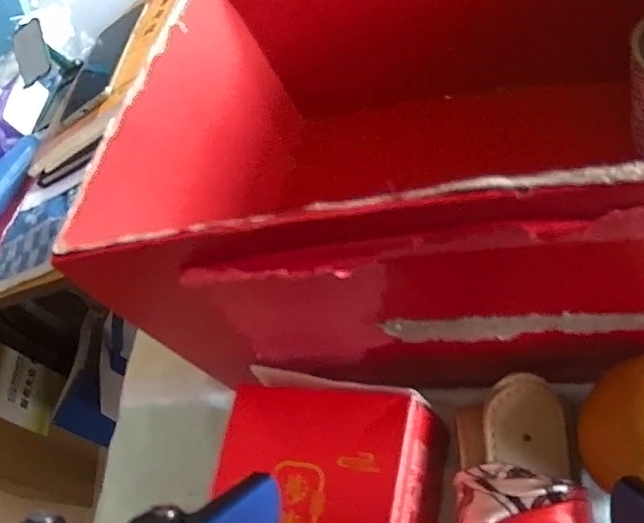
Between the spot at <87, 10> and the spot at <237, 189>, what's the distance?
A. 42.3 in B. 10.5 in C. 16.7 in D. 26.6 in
D
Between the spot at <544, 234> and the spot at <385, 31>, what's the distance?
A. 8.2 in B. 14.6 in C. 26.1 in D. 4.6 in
A
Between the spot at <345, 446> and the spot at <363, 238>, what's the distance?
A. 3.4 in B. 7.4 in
A
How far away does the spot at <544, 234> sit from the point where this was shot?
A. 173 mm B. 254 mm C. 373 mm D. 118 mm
D
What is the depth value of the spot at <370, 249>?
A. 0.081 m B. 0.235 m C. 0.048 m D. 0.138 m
D
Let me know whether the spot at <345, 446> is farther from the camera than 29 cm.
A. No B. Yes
A
